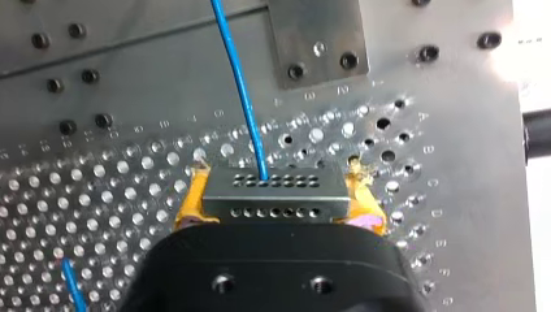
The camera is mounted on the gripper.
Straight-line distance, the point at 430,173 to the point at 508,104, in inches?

2.3

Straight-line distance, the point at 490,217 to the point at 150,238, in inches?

9.2

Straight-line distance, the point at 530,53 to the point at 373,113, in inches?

3.8

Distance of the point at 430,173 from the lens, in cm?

25.1

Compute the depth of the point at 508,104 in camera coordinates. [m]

0.222

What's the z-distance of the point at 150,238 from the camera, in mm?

290

